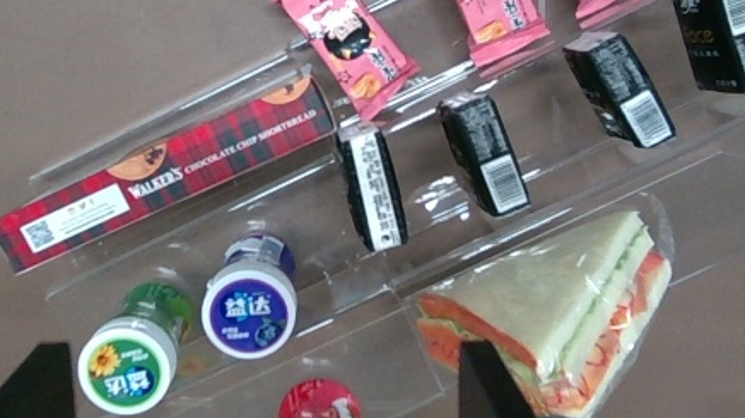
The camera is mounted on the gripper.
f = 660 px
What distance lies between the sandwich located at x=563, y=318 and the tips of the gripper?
0.206 m from the fingertips.
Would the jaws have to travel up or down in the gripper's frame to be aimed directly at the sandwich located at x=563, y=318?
Move the gripper down.
